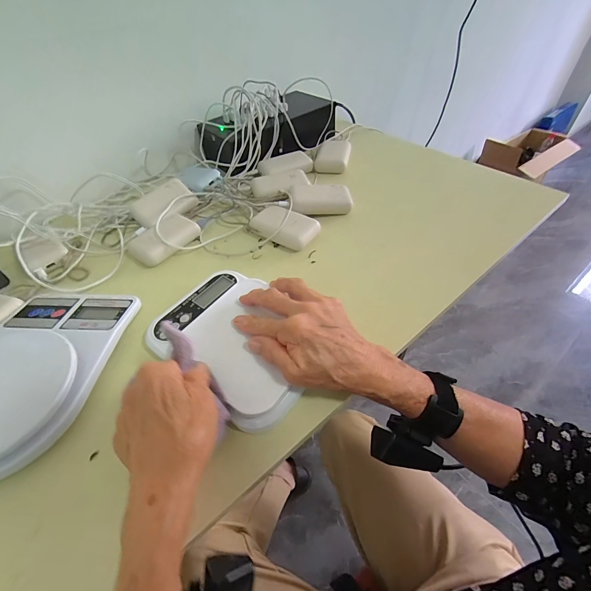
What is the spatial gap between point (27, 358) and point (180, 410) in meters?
0.245

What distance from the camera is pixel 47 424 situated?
28.7cm

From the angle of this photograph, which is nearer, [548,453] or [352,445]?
[548,453]

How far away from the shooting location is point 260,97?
1.912 feet

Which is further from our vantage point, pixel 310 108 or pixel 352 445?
pixel 310 108

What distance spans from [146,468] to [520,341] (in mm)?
1347

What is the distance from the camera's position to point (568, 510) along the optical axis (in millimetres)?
265

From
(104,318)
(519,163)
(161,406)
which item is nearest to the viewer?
(161,406)

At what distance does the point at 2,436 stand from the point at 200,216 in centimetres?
39.7

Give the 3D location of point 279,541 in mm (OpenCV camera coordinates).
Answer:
(-44, 661, 822)

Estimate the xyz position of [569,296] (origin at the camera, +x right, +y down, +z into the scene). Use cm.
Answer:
(116.7, 0.6, 130.2)

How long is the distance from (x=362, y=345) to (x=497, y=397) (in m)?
1.023

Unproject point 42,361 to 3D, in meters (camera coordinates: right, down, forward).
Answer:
(-0.270, 0.070, 0.327)

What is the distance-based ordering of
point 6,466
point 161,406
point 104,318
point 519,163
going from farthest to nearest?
point 519,163 > point 104,318 > point 6,466 > point 161,406

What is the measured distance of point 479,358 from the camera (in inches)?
44.21

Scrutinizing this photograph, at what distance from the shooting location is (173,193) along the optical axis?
1.756 feet

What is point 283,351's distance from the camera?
0.287m

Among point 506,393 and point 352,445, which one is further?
point 506,393

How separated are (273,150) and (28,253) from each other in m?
0.465

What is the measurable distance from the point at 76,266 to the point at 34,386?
0.222 metres

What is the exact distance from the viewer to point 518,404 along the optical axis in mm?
1011

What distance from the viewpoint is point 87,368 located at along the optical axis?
32.6 cm

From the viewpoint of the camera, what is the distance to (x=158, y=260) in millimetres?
460
